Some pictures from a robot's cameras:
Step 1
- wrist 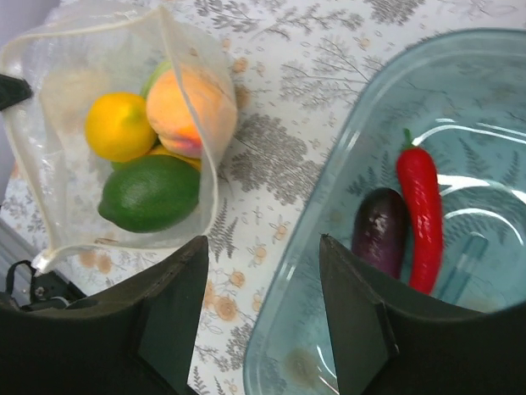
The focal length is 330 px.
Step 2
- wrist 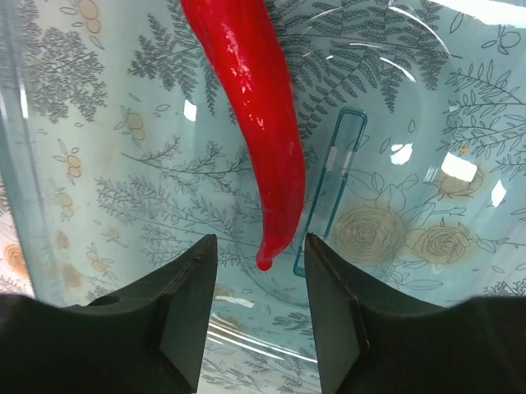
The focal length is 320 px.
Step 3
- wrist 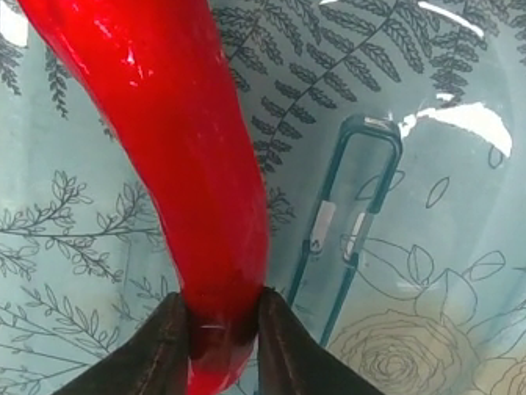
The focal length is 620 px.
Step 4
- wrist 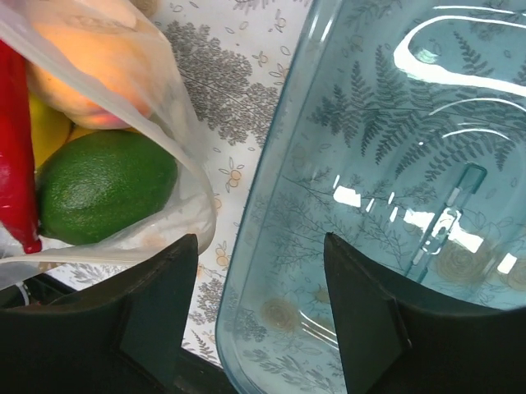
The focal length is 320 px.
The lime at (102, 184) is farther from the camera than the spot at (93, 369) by 118mm.
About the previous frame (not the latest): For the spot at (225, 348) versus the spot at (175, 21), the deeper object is the spot at (225, 348).
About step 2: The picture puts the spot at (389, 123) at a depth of 158mm.
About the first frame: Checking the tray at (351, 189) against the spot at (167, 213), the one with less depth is the spot at (167, 213).
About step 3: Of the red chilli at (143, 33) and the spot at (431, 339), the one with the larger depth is the spot at (431, 339).
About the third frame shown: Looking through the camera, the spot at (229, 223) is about 118mm away.
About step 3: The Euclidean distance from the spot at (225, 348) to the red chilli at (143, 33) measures 71mm.
